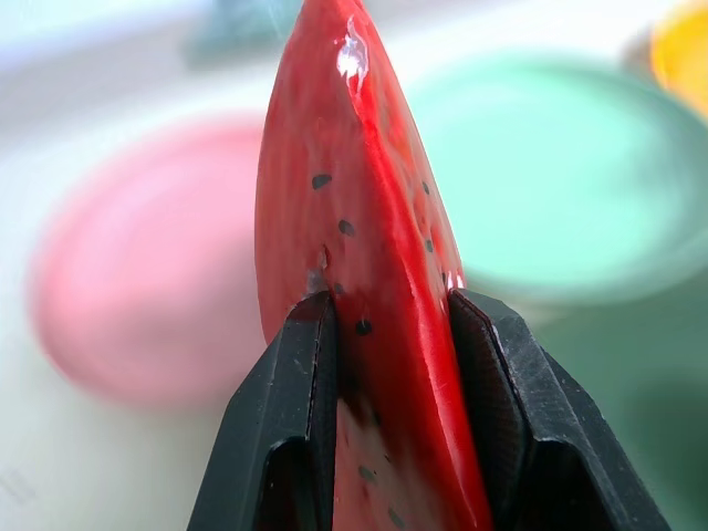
Query: Distance of pixel (81, 199) relative to the red watermelon wedge at (342, 166) (millimeters)? A rough figure will do. Number only.
Result: 278
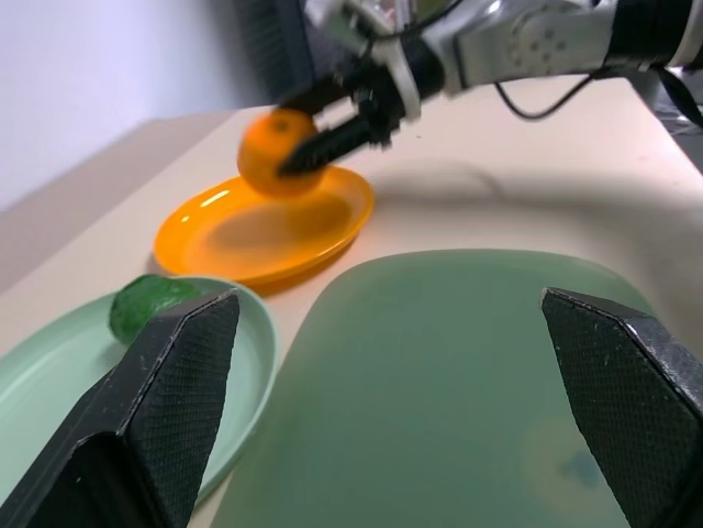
Query: Distance of pixel (535, 43) relative to the orange at (275, 154) (millimeters)? A rough figure will do. Number only.
Result: 203
